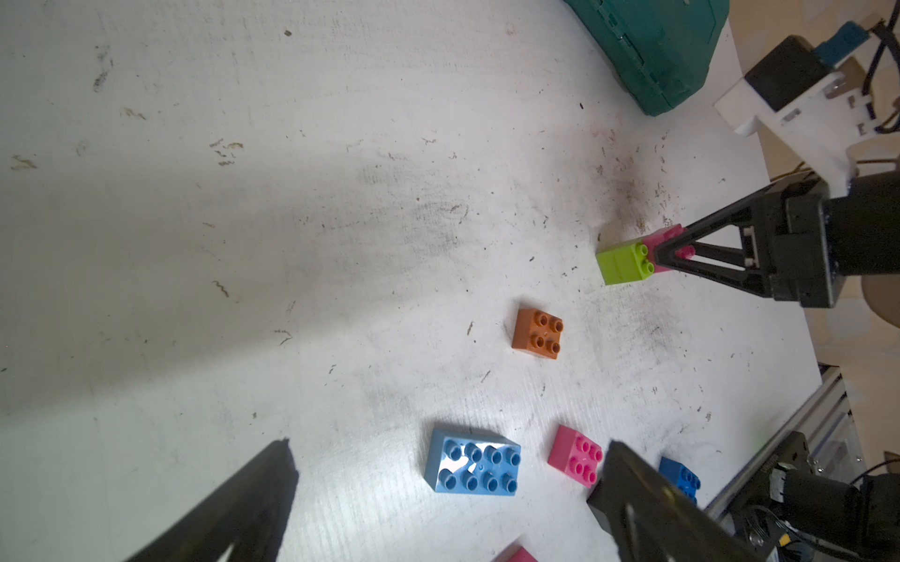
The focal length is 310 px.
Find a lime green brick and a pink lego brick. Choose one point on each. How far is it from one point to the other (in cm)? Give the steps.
Lime green brick: pixel (626, 266), depth ≈ 29.6 cm
Pink lego brick: pixel (576, 455), depth ≈ 24.8 cm
Offset in the image plane ≈ 15.7 cm
Depth offset = 29.6 − 24.8 = 4.8 cm
Straight-line distance = √(offset in the image plane² + depth offset²) = √(15.7² + 4.8²) = 16.4 cm
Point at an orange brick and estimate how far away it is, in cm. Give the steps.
Pixel: (539, 329)
Opposite edges: (516, 327), (560, 337)
Span in pixels = √((560 − 516)² + (337 − 327)²) = 45 px
Real span ≈ 3.6 cm
Depth = focal length × real span ÷ span in pixels = 310 × 3.6 ÷ 45 = 24.8 cm
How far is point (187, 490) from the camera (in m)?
0.161
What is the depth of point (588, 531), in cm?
26.8
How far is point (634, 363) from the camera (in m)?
0.318
